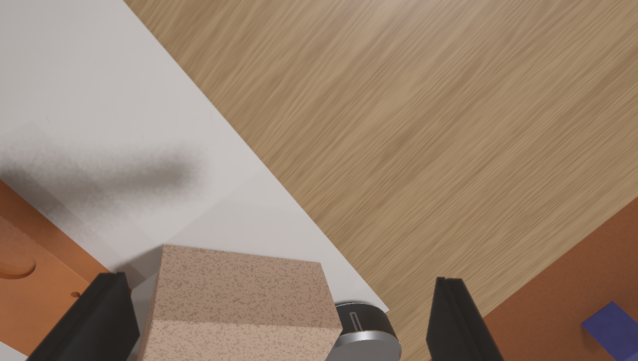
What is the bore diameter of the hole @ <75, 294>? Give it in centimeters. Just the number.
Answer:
0.5
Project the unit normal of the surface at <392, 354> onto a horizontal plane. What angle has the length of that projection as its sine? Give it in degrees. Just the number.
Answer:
0
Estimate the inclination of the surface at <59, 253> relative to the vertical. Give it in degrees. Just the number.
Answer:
0
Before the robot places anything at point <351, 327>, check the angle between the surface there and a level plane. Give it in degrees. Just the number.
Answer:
90
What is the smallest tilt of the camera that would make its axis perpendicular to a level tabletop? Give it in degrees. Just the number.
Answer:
35
